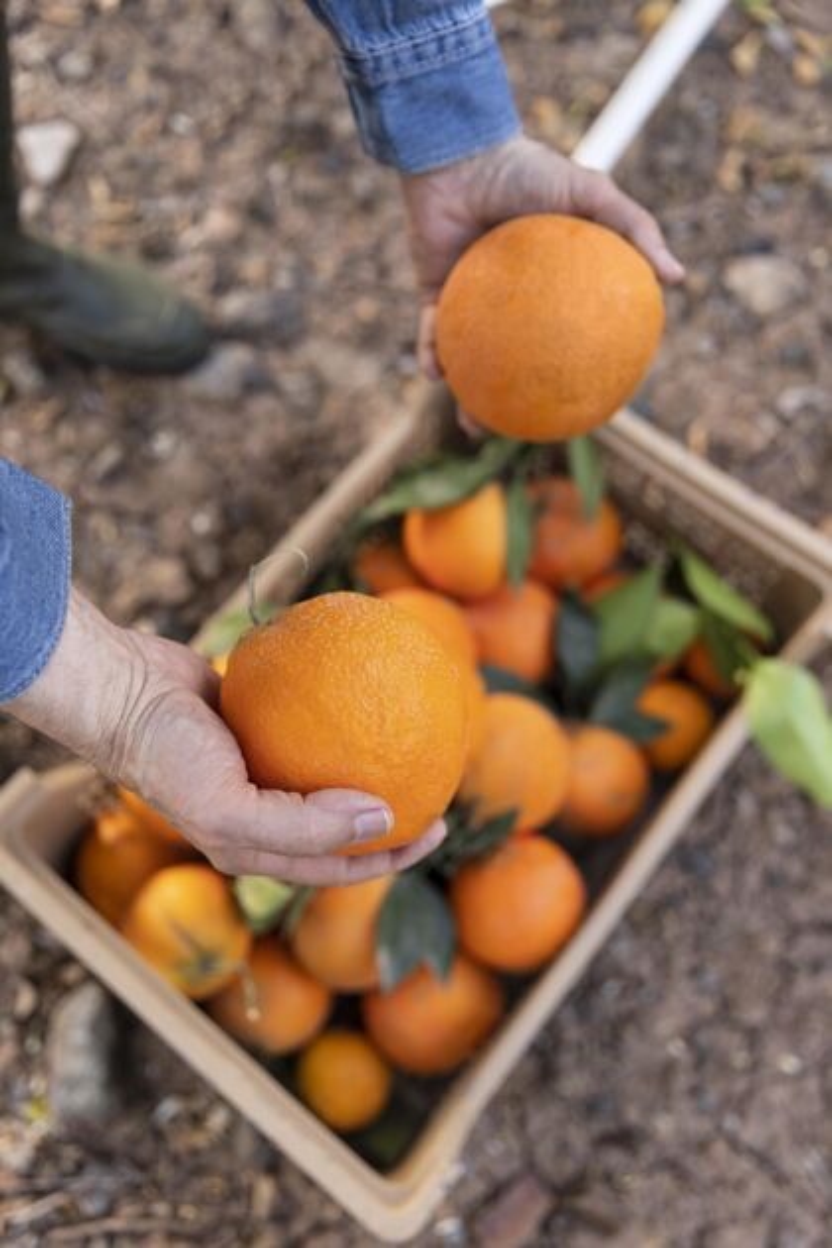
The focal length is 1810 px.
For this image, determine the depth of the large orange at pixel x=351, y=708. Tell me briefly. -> About 28.6 inches from the camera.
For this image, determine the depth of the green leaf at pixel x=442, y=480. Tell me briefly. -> About 39.3 inches from the camera.
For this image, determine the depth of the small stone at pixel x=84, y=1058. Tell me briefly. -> About 40.5 inches from the camera.
